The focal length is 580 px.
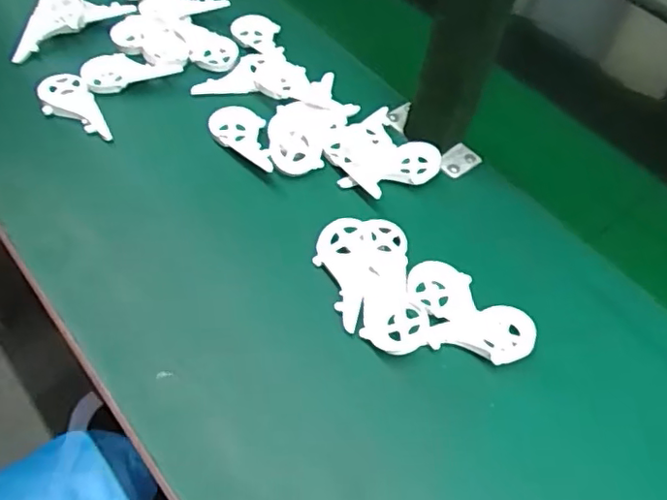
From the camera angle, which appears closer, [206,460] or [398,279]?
[206,460]

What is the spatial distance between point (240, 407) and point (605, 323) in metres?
0.286

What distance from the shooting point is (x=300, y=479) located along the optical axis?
1.258 feet

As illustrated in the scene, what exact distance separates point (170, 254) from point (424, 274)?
208mm

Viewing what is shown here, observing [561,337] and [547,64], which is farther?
[547,64]

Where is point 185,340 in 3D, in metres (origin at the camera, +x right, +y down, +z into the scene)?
(-0.108, 0.066, 0.424)

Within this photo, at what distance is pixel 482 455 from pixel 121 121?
1.382ft

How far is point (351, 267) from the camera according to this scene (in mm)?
460

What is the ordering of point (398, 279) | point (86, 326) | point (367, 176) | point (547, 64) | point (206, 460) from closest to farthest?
point (206, 460)
point (86, 326)
point (398, 279)
point (367, 176)
point (547, 64)

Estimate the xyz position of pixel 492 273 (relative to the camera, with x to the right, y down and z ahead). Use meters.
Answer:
(0.129, 0.019, 0.466)

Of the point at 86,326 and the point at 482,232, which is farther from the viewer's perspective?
the point at 482,232

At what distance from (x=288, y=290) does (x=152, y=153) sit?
0.187 metres

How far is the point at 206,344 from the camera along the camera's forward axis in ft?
1.393

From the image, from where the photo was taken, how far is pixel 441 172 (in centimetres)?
53.9

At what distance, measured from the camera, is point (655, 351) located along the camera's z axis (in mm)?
448

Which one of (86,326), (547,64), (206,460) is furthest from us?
(547,64)

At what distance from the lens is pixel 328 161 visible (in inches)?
20.93

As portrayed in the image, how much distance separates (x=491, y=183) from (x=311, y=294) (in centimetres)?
20.7

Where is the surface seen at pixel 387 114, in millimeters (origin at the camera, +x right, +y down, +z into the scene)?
(53, -134, 575)

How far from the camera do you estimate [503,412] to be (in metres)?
0.423

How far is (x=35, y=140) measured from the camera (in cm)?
51.5

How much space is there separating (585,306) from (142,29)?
0.505 m

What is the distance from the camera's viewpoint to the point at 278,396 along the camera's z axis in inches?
16.17
